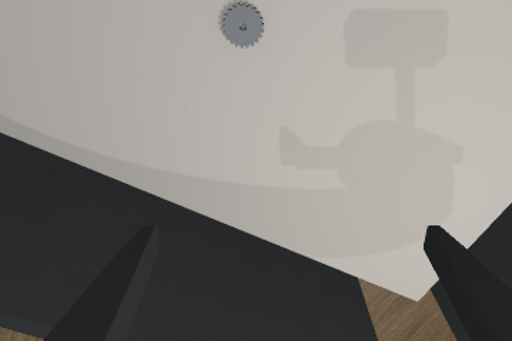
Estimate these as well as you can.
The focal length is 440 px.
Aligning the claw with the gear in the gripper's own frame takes 36 millimetres to the left and 50 millimetres up.
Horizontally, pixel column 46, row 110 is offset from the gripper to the left.
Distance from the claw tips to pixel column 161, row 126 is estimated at 345 millimetres.
